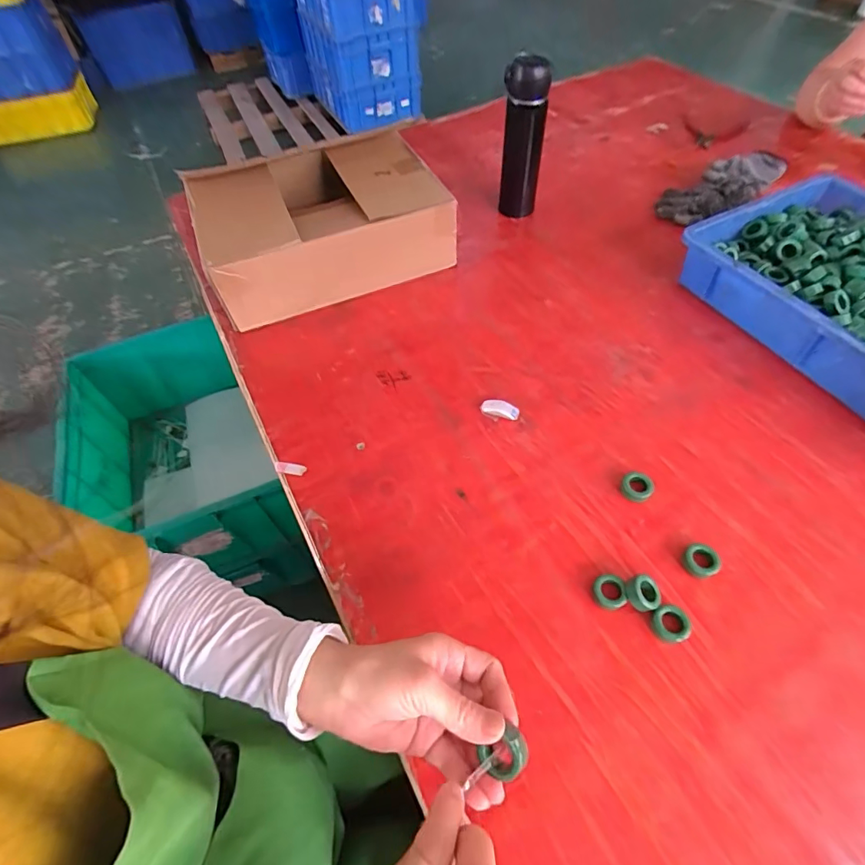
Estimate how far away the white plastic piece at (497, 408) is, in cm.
57.0
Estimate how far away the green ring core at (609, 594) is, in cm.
43.8
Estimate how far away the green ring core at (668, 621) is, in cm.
41.9
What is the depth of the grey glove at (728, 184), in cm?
81.1
